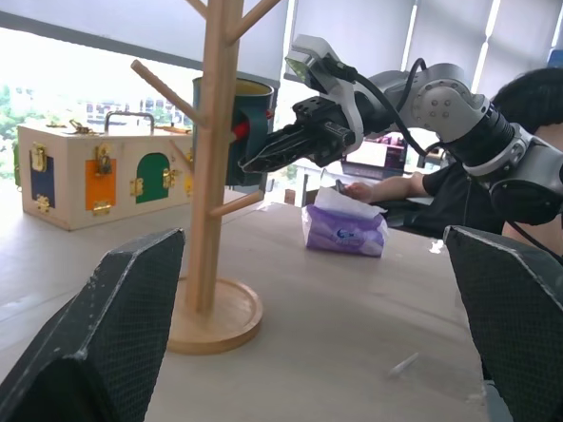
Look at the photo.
Is the person less than 45 inches from the camera? Yes or no?
=> Yes
So which is further, the point at (373, 94) or the point at (143, 137)?
=> The point at (143, 137)
Give the depth of the point at (77, 198) relative to the camera. (in inches)
=> 20.8 inches
